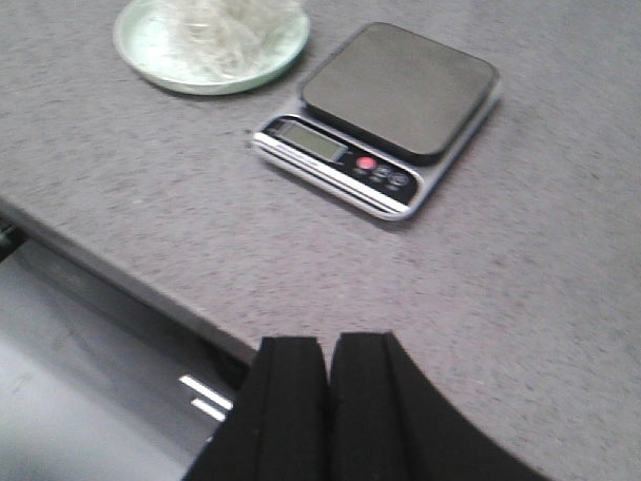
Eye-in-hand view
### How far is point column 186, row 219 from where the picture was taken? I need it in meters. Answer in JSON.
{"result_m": 0.396}

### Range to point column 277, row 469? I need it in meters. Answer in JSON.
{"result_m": 0.077}

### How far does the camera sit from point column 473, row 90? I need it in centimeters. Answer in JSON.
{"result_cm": 44.7}

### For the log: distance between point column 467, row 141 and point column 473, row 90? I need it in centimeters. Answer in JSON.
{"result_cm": 4.4}

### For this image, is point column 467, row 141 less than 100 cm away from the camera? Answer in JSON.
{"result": true}

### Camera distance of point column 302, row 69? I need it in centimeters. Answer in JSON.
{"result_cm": 51.0}

